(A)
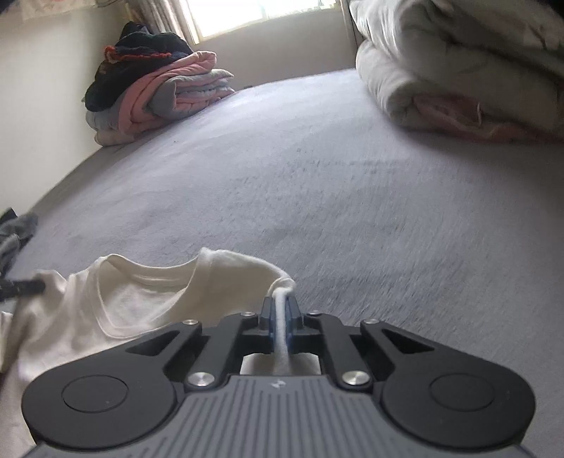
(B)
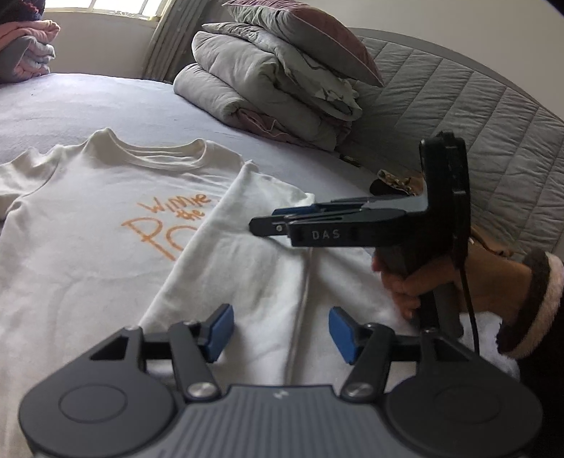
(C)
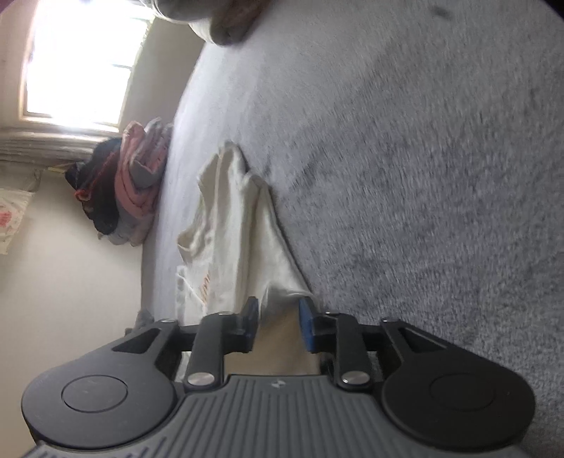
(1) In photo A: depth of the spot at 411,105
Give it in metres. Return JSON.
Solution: {"value_m": 0.331}
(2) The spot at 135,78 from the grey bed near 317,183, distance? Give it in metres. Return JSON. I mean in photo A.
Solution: {"value_m": 0.985}
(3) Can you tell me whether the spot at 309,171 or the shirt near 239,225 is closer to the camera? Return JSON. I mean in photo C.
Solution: {"value": "spot at 309,171"}
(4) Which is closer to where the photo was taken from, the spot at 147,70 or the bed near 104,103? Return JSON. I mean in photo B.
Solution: {"value": "bed near 104,103"}
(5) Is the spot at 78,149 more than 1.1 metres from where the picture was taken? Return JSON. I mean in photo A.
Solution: {"value": true}
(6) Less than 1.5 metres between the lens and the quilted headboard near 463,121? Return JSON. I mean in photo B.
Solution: {"value": true}
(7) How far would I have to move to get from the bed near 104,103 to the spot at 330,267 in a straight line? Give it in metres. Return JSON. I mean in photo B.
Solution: {"value_m": 0.634}
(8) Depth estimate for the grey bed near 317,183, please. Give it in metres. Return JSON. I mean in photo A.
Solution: {"value_m": 0.291}
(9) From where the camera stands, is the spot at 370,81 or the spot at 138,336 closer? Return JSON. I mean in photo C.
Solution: {"value": "spot at 138,336"}
